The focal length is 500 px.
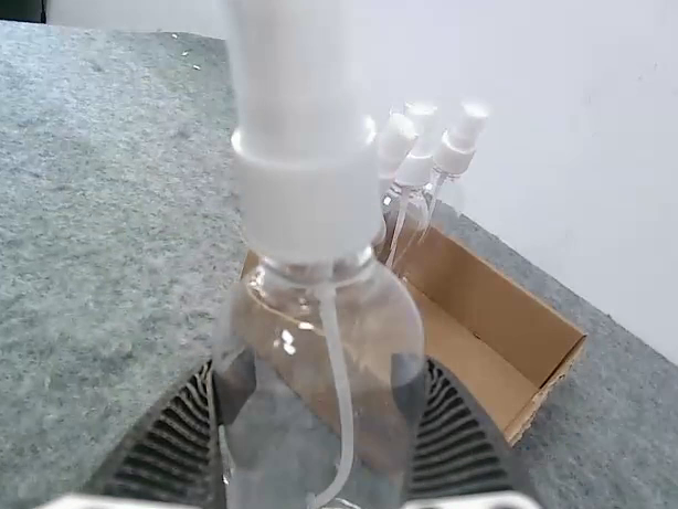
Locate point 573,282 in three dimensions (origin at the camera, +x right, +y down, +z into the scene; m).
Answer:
(0.244, 0.029, 0.515)

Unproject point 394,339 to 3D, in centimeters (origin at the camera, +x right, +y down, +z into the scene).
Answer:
(1.1, 1.7, 9.9)

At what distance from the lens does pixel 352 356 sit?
0.093m

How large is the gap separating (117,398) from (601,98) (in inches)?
18.37

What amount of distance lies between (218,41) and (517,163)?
1.738 feet

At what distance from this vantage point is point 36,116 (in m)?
0.435

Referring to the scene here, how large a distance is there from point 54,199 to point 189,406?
1.035 feet

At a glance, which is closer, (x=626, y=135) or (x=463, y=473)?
(x=463, y=473)

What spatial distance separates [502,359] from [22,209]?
359 mm

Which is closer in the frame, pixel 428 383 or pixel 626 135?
pixel 428 383

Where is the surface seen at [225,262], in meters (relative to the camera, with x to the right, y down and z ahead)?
(-0.084, 0.006, 0.372)

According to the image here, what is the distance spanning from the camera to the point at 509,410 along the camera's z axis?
34.0cm

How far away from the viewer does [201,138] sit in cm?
52.0

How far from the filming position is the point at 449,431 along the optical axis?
9.9 centimetres

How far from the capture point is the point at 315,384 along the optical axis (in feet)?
0.305

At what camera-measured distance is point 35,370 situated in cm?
25.0

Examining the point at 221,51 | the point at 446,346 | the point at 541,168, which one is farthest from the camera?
the point at 221,51

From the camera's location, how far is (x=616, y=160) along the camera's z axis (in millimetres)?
464

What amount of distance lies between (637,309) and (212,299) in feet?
1.301

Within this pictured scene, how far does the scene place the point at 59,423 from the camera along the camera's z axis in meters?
0.233

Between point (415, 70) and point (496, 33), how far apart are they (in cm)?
10.8

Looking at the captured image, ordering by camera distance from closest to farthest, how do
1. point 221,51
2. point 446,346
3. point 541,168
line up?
point 446,346 → point 541,168 → point 221,51

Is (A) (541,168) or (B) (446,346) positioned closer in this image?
(B) (446,346)
